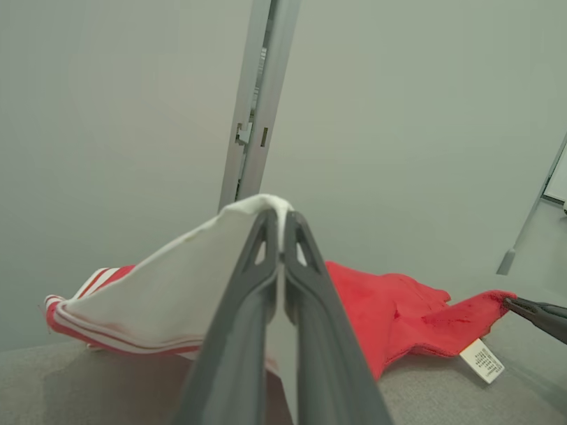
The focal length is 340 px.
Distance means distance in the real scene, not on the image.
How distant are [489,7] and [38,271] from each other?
39.18 inches

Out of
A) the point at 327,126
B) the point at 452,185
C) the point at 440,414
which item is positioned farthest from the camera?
the point at 452,185

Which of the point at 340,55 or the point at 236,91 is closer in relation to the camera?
the point at 236,91

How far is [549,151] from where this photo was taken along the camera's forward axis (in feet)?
3.31

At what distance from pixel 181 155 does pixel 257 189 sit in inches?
6.23

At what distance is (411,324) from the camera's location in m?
0.35

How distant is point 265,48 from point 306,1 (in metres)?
0.10

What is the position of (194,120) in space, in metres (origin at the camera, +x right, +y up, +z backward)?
(-0.144, 0.150, -0.544)

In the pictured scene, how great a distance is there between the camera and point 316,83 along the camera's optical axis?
0.61m

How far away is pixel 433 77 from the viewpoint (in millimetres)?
728

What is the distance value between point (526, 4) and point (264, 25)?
23.61 inches

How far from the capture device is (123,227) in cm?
56.2

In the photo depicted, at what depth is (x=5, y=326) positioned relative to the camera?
53.5 centimetres

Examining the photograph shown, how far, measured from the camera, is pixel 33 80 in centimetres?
42.4

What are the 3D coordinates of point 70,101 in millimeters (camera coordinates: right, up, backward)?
(-297, 155, -454)

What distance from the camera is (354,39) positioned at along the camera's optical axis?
0.61 meters

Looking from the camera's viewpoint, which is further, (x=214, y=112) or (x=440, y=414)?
(x=214, y=112)

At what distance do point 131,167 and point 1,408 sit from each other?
400 millimetres

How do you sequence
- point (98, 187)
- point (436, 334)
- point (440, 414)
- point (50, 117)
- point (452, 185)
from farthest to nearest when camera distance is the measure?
point (452, 185) → point (98, 187) → point (50, 117) → point (436, 334) → point (440, 414)

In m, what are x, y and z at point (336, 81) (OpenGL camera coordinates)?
(0.099, 0.242, -0.629)

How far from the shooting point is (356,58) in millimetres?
629

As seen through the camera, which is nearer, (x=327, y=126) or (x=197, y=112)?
(x=197, y=112)

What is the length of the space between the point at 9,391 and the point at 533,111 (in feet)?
3.80
